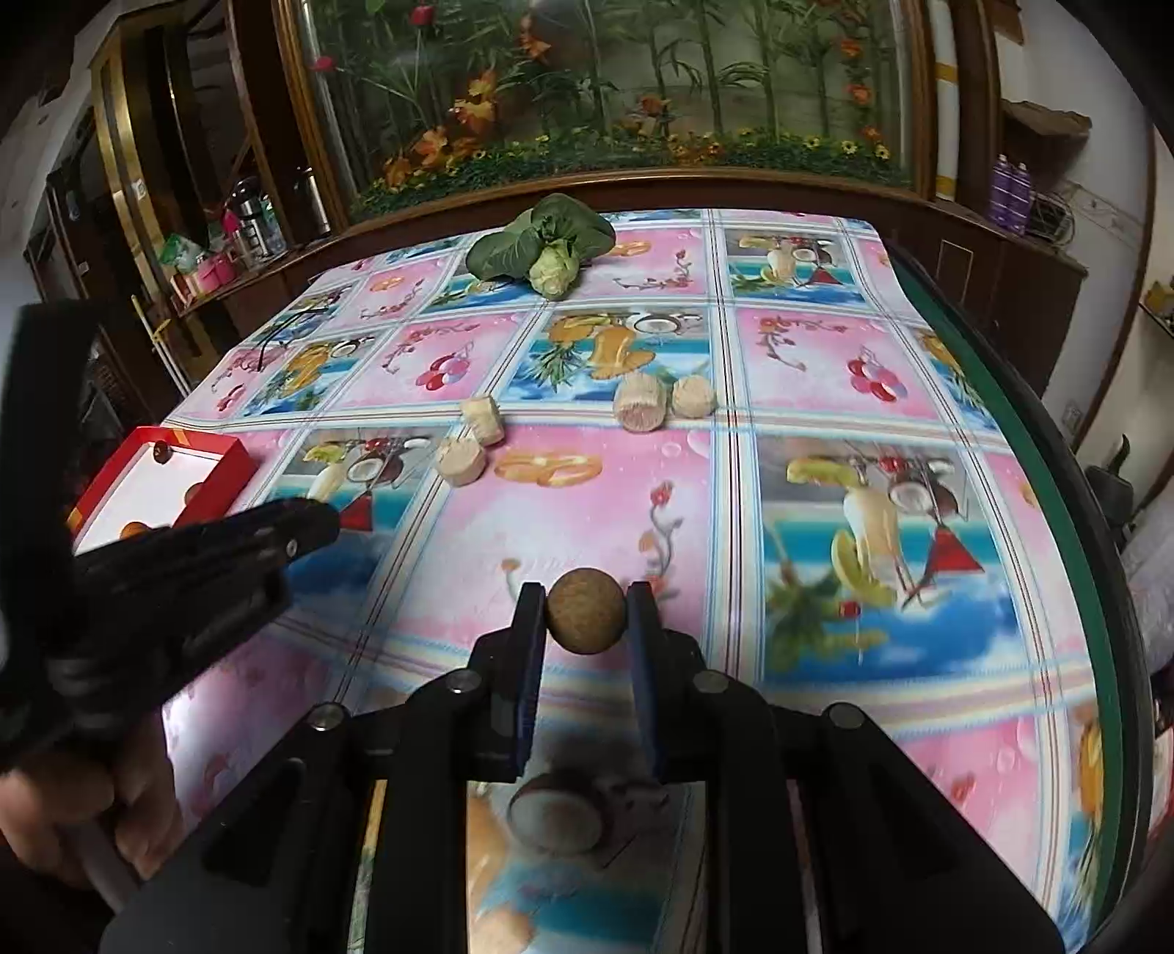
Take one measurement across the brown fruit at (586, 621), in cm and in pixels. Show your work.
Actual size ≈ 2.3 cm
Endpoints: (586, 568), (586, 654)
Apparent size = 654 - 568 = 86 px
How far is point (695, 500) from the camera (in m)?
0.192
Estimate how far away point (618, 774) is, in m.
0.120
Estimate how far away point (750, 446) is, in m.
0.209
